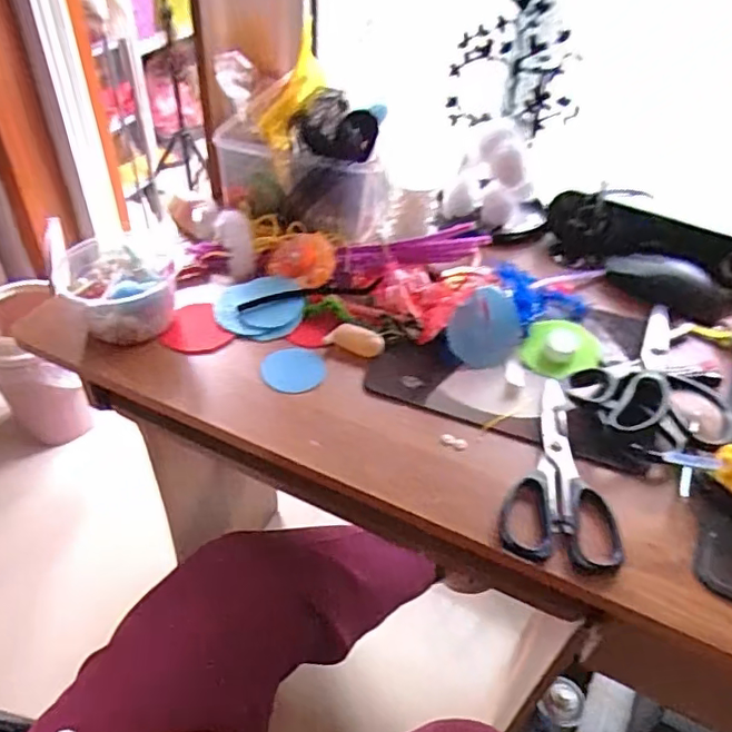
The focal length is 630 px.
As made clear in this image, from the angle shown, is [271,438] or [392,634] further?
[392,634]

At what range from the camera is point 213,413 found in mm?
525

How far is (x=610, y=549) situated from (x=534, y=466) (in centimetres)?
8.3

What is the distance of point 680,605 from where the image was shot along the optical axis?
0.42 metres

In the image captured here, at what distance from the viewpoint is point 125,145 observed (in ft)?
5.59

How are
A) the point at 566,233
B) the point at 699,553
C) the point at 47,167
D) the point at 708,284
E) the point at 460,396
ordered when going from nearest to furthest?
the point at 699,553
the point at 460,396
the point at 708,284
the point at 566,233
the point at 47,167

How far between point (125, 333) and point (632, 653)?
50.9 centimetres

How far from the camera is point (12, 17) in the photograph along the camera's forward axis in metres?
1.25

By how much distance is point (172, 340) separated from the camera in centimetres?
59.0

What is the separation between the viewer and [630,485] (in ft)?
1.67

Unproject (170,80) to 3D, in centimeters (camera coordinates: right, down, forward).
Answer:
(-58.3, -83.8, 190.8)

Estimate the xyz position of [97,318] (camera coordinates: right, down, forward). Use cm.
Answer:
(-24.4, -4.2, 55.7)

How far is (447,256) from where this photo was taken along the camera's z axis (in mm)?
687

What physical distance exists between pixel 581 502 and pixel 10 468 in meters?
1.25

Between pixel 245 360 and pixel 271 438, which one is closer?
pixel 271 438

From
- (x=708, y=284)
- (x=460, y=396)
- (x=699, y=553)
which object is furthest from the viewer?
(x=708, y=284)

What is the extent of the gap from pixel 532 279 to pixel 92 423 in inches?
41.38

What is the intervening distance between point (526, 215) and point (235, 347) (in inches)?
15.63

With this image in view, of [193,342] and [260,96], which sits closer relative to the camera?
[193,342]

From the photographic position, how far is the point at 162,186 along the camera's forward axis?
204.5 centimetres

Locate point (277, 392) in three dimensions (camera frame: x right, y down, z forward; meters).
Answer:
(-0.080, 0.024, 0.556)

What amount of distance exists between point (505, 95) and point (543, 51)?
54 millimetres

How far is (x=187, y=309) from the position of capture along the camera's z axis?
2.058 feet
